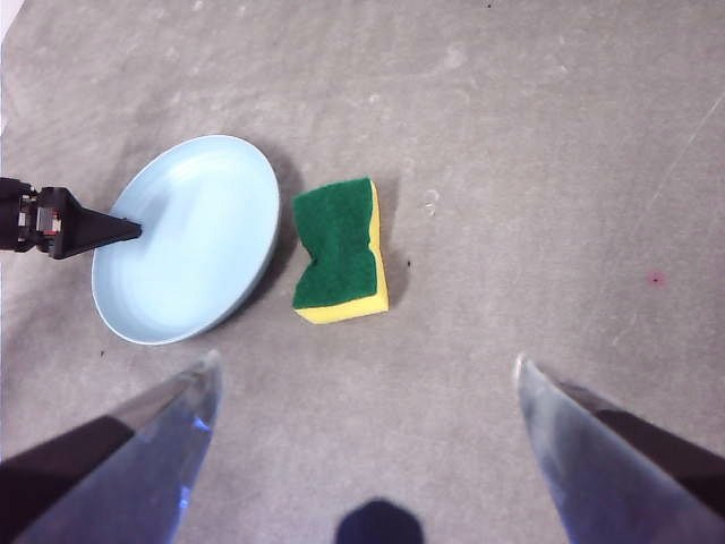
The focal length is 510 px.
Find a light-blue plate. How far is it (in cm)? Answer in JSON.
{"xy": [202, 201], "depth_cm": 48.2}
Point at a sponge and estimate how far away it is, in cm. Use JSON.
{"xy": [341, 286], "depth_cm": 35.3}
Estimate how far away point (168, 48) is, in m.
0.616
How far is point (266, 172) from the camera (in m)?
0.440
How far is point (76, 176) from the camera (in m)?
0.595
